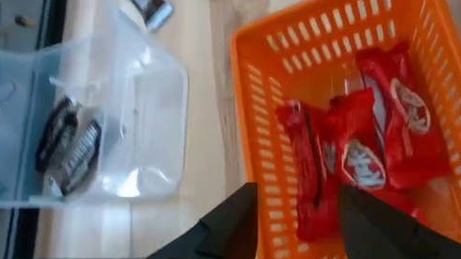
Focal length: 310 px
Q: The red wrapper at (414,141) is fixed in place; which horizontal direction should the orange basket at (294,49) be shifted to reach it?
A: Right
Q: With the red wrapper as the fixed target, is the orange basket at (294,49) moved down or up in the image?
A: Down
